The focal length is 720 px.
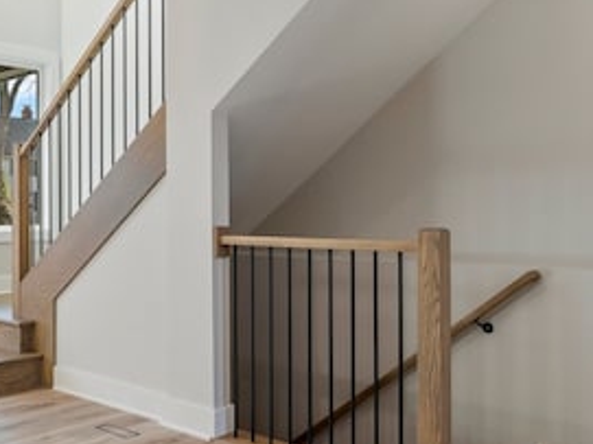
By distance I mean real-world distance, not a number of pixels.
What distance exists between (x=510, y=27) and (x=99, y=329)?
9.17ft

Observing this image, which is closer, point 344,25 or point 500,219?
point 344,25

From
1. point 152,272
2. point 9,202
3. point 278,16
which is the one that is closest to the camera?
point 278,16

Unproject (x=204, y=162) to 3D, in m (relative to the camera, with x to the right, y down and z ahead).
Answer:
(-0.45, -0.28, 3.39)

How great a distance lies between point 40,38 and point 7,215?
1547 mm

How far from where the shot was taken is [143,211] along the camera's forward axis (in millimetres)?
3700

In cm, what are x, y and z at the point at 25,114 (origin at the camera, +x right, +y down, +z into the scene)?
(-232, -92, 580)

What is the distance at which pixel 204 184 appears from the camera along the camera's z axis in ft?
11.1

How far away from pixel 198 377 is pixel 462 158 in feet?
6.55

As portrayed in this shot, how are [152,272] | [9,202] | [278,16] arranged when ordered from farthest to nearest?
[9,202]
[152,272]
[278,16]

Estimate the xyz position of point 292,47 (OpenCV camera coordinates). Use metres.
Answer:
(-0.03, -0.78, 3.23)

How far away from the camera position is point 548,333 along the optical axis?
4.10 metres

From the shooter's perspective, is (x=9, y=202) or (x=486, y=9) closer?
(x=486, y=9)

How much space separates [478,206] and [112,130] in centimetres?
229

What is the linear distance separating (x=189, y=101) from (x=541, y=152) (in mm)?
1919

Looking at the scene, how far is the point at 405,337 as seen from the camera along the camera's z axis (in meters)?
4.57

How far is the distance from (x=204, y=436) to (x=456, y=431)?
67.8 inches

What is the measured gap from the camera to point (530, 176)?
4.13m

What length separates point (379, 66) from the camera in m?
4.01

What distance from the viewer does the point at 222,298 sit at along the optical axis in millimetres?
3424

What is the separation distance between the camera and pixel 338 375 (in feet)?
15.9

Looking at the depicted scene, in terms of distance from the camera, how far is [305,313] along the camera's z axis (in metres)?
4.87

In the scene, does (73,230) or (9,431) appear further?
(73,230)
